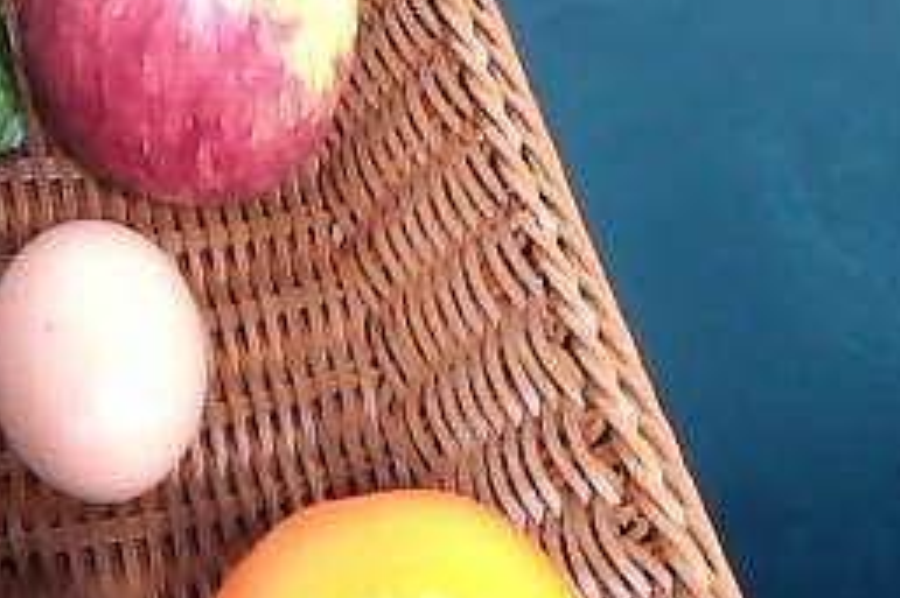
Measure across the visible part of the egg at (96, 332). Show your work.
Physical size ≈ 5.7 cm
Opposite edges: (96, 222), (96, 501)
Size in the image = 501 - 222 = 279 px
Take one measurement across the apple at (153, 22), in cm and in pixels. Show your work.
Physical size ≈ 6.8 cm
Opposite edges: (26, 22), (355, 22)
Size in the image = 355 - 26 = 329 px
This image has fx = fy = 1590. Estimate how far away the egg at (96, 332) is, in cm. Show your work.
Distance from the camera = focal length × physical size / size in the image = 1590 × 5.7 / 279 = 32.5 cm
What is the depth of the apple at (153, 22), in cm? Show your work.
Distance from the camera = focal length × physical size / size in the image = 1590 × 6.8 / 329 = 32.9 cm
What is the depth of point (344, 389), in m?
0.363
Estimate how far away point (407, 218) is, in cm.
36.1
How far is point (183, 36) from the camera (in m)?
0.316
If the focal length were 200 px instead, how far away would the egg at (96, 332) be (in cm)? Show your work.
Distance from the camera = focal length × physical size / size in the image = 200 × 5.7 / 279 = 4.1 cm
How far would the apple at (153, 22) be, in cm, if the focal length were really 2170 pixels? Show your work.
Distance from the camera = focal length × physical size / size in the image = 2170 × 6.8 / 329 = 44.9 cm
